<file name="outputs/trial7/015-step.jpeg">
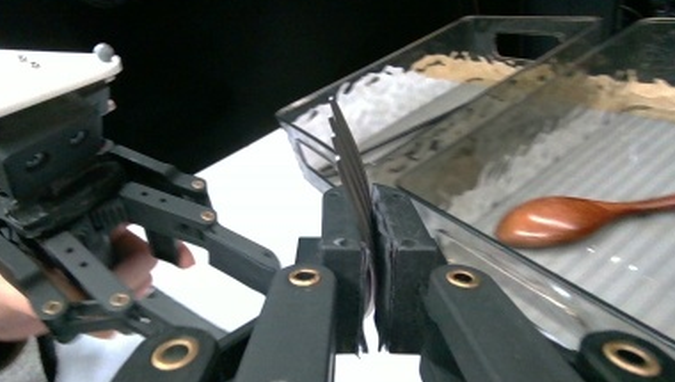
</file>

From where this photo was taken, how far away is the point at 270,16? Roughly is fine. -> Approximately 102 cm.
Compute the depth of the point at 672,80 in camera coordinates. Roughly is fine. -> Approximately 31 cm.
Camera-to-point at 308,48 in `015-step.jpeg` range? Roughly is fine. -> Approximately 111 cm.
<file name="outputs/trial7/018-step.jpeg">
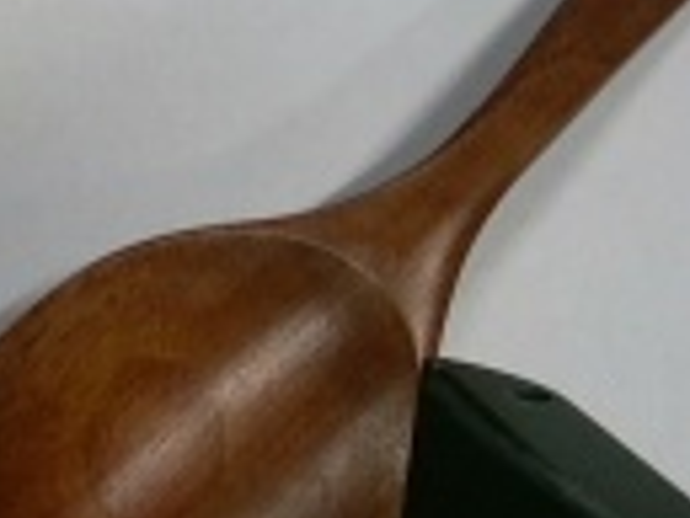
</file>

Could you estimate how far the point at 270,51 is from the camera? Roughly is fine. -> Approximately 14 cm.
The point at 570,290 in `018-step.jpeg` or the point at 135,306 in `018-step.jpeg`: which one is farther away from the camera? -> The point at 570,290 in `018-step.jpeg`.
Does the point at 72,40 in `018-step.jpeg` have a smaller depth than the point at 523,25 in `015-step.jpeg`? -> Yes.
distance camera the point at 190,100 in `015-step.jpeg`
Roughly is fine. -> Approximately 100 cm.
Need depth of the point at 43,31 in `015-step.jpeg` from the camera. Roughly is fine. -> Approximately 81 cm.
